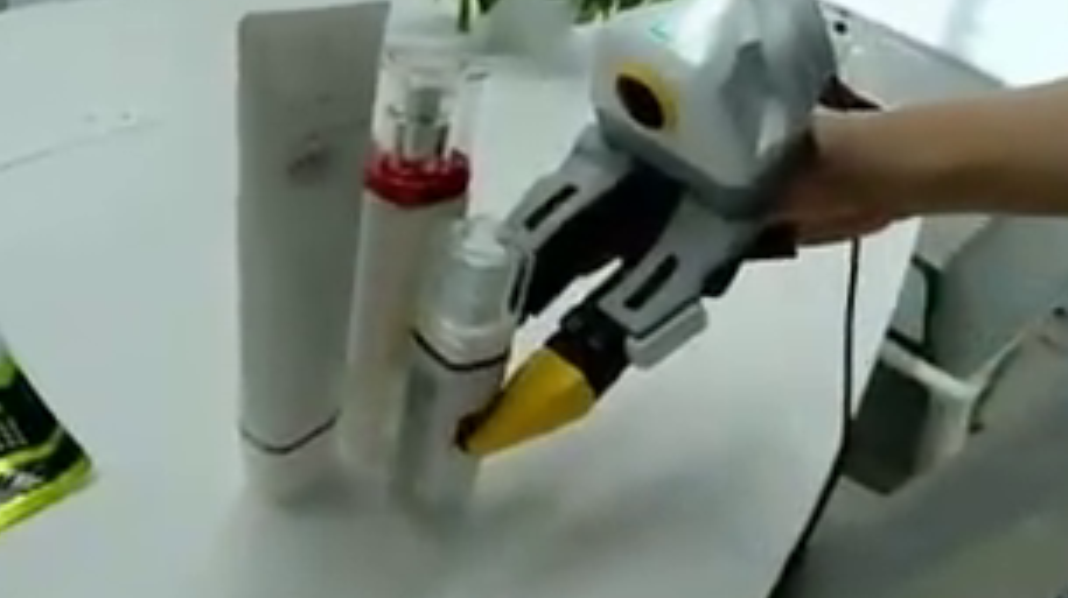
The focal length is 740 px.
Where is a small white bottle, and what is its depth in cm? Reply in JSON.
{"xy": [467, 319], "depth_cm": 24.0}
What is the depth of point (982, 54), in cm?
171.8
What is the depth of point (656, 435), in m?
0.367
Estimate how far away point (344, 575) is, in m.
0.269
